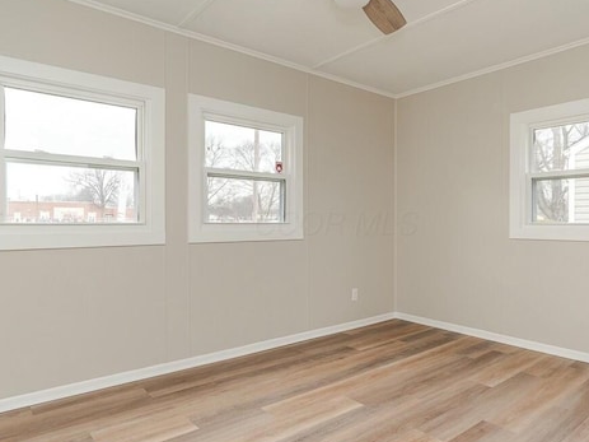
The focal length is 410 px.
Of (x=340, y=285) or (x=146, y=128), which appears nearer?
(x=146, y=128)

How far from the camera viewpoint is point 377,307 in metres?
4.79

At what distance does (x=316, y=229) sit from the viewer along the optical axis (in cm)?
425

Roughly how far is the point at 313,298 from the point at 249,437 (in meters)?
2.00

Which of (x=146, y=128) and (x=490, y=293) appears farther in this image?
(x=490, y=293)

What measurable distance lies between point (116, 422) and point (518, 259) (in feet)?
11.6

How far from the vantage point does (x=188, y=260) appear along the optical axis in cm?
348

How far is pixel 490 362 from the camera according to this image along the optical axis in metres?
3.33

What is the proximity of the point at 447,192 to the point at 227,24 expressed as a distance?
9.05 feet

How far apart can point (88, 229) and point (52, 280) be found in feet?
1.32

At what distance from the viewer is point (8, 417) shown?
8.86 feet

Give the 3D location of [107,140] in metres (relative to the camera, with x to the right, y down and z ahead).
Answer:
(-1.37, -0.60, 3.20)

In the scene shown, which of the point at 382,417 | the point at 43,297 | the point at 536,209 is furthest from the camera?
the point at 536,209

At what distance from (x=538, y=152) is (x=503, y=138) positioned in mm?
357

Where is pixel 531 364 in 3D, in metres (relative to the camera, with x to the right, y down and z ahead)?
(1.98, 1.20, 3.23)

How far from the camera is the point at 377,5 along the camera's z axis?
231 cm

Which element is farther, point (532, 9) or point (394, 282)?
point (394, 282)

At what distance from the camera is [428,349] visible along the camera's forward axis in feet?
12.2

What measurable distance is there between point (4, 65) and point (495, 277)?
14.1 feet

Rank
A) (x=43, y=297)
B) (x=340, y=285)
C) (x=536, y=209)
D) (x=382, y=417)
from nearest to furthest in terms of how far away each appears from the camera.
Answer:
(x=382, y=417) → (x=43, y=297) → (x=536, y=209) → (x=340, y=285)

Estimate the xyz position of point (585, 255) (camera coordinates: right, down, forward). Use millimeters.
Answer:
(2500, 295, 3267)

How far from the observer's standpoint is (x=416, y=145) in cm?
471

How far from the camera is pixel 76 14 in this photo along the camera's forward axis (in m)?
3.01
